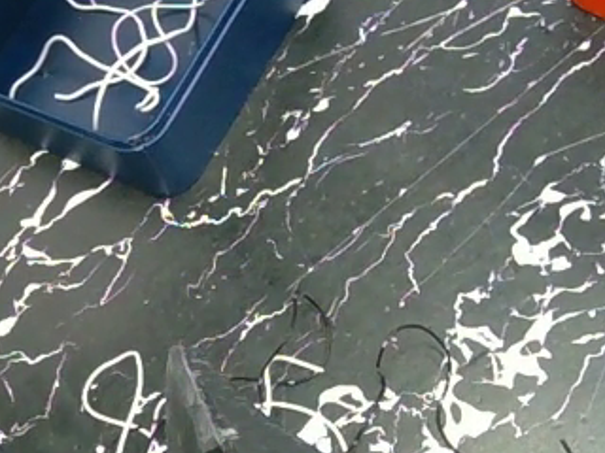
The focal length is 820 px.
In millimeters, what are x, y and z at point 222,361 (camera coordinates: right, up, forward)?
(-41, -68, 411)

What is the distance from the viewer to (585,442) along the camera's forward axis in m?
0.365

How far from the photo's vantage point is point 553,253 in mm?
402

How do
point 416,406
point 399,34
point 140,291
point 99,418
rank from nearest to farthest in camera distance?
point 416,406
point 99,418
point 140,291
point 399,34

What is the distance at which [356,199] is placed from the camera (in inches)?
17.10

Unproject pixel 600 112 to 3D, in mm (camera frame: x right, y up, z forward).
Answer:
(135, 53, 428)

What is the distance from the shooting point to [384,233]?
423 mm

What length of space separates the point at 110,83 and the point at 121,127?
3.5cm

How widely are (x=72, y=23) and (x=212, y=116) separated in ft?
0.490

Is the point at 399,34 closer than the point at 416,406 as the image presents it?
No

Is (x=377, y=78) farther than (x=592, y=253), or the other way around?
(x=377, y=78)

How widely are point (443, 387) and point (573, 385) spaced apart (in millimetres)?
52

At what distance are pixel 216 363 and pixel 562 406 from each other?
0.507ft

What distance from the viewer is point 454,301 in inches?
15.83

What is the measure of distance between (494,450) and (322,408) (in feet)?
0.246

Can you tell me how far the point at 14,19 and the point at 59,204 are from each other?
0.492ft

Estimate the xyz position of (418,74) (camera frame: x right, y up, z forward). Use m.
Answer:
(0.057, 0.079, 0.458)

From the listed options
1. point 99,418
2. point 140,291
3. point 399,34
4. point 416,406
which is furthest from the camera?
point 399,34

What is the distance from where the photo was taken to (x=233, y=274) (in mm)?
431

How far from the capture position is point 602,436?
1.198 ft

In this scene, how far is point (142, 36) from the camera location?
50.7cm

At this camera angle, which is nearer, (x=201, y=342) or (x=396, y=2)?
(x=201, y=342)

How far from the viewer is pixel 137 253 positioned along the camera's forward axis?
1.469 ft
